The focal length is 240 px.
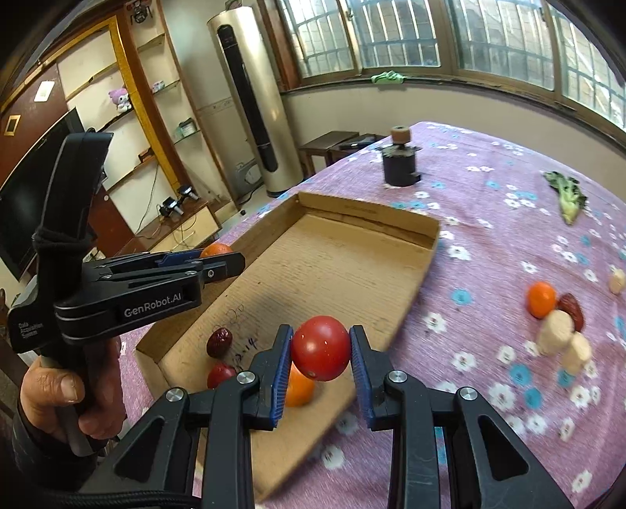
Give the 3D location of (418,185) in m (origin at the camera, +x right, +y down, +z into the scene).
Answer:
(0.159, -0.135, 0.346)

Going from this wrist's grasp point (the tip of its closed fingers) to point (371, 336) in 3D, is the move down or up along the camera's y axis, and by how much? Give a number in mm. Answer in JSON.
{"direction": "down", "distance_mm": 21}

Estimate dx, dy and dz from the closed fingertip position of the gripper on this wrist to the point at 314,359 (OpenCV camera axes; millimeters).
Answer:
(-3, 2, -29)

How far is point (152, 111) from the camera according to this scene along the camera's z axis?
3.811ft

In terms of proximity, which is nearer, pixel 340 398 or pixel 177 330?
pixel 340 398

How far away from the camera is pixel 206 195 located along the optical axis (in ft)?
6.101

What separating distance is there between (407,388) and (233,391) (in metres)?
0.056

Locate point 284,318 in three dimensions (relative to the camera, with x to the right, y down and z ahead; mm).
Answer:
(-34, 47, 230)

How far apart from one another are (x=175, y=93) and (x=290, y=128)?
1092 mm

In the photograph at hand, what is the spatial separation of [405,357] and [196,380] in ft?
0.646

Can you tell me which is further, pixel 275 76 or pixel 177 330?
pixel 275 76

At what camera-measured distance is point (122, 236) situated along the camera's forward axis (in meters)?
1.491

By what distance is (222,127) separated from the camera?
1686 mm

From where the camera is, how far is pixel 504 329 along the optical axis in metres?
0.165

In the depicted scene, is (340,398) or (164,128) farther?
(164,128)

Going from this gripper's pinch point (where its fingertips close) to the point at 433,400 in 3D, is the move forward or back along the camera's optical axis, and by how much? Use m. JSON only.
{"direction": "back", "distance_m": 0.064}

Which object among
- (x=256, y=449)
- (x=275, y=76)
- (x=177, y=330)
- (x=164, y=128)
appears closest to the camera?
(x=256, y=449)

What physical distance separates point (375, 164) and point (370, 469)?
0.449 metres

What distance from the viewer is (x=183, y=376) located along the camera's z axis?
8.07 inches

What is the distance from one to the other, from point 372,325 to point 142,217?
2.118m

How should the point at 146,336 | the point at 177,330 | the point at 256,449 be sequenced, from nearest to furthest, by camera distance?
the point at 256,449
the point at 146,336
the point at 177,330

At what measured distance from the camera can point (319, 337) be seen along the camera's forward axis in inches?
4.07

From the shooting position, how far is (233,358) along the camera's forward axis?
20.9 centimetres

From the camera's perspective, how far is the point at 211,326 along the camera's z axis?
0.798 ft

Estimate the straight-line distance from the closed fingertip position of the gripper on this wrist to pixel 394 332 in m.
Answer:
0.065

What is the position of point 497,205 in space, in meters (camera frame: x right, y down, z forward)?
(0.262, -0.094, 0.275)

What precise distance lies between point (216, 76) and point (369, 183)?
197.3 centimetres
